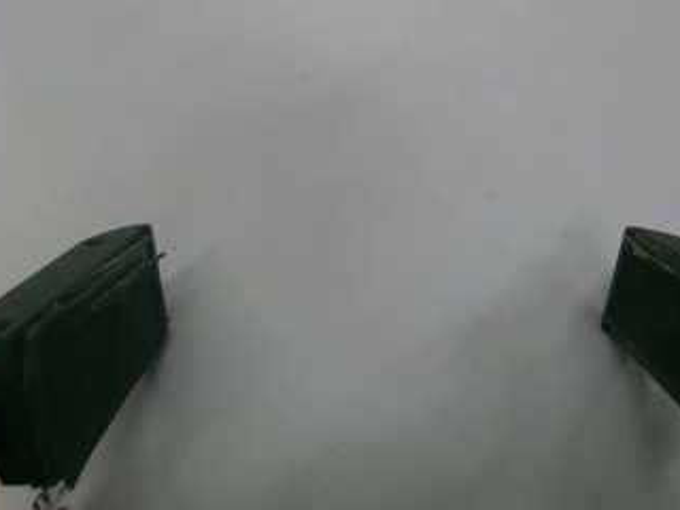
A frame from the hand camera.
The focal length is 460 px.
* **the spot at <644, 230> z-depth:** 0.07m.
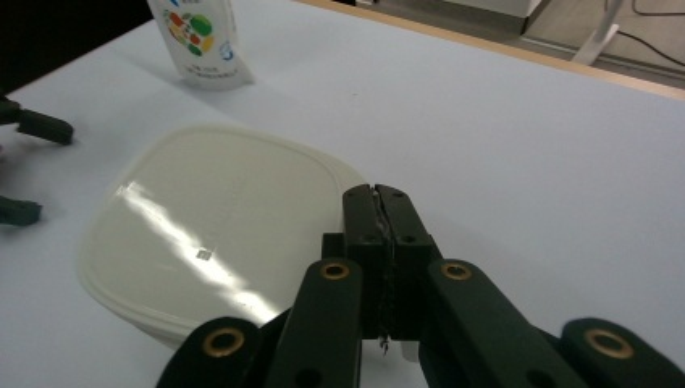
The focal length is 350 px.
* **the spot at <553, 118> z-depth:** 0.30m.
